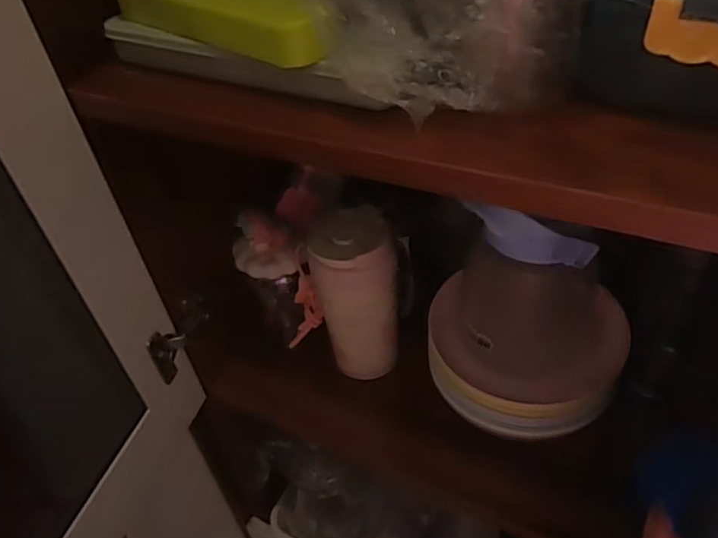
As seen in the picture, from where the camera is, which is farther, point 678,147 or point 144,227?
point 144,227

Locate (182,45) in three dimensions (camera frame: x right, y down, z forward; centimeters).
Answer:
(-11.4, -14.4, 38.8)

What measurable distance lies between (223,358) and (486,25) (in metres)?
0.468

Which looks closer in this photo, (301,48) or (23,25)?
(301,48)

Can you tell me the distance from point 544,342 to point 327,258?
19.9 centimetres

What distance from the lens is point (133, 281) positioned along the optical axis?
1.723ft

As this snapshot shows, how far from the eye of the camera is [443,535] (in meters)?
0.794

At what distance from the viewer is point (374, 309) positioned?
561mm

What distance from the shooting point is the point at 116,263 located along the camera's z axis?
0.505 metres

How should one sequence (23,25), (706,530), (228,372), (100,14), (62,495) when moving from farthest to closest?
(228,372) → (62,495) → (100,14) → (23,25) → (706,530)

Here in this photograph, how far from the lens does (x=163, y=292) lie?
0.564 metres

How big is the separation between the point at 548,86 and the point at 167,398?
1.512 ft

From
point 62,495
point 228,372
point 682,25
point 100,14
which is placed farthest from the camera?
point 228,372

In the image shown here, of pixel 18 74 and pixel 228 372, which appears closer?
pixel 18 74

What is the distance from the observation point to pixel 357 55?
0.330 meters

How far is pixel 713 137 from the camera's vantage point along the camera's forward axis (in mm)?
278

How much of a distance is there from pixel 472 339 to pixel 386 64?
0.918ft

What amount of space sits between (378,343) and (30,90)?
0.361m

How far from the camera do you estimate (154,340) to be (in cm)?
56.1

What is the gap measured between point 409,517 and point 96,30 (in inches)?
27.02

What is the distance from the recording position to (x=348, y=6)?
13.03 inches

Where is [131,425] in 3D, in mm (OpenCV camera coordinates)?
(-215, 149, 554)

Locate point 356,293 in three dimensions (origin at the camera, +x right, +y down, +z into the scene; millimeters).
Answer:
(-2, 23, 546)
